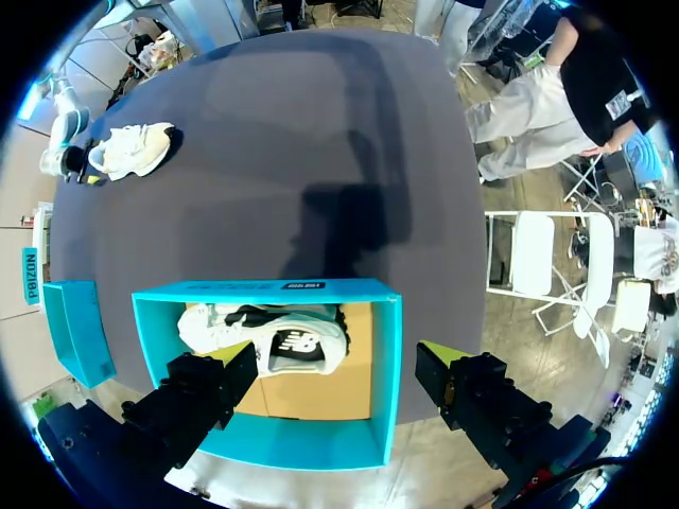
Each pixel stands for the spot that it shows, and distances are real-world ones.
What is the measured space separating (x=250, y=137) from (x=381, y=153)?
0.809 ft

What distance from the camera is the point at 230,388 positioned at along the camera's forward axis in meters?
0.077

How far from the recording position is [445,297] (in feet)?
1.235

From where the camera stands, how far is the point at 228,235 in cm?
36.3

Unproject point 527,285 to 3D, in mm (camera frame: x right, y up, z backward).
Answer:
(837, -115, -721)

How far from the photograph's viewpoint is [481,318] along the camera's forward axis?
38.1 centimetres

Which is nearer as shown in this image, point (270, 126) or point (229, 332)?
point (229, 332)

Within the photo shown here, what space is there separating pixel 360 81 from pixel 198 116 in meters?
0.360

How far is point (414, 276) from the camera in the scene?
0.373 metres

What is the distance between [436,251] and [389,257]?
89mm

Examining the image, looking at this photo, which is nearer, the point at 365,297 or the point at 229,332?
the point at 365,297

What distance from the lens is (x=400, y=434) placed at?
1.200 m

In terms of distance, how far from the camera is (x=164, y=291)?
24.9 cm

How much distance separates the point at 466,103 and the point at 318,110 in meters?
1.499

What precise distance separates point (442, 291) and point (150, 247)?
0.604 m

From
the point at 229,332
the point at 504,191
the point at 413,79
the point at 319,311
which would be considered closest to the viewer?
the point at 229,332

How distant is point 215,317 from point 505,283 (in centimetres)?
153.7

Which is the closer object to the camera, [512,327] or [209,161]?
[209,161]

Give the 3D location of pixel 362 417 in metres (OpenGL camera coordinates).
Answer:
(0.049, -0.319, -0.372)

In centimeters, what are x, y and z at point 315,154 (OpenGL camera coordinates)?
(-3.9, 18.5, -36.2)

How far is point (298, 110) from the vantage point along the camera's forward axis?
35.8cm

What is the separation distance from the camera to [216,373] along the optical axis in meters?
0.068

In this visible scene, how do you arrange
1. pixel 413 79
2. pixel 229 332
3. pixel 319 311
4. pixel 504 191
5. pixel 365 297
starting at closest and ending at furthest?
pixel 365 297
pixel 229 332
pixel 319 311
pixel 413 79
pixel 504 191
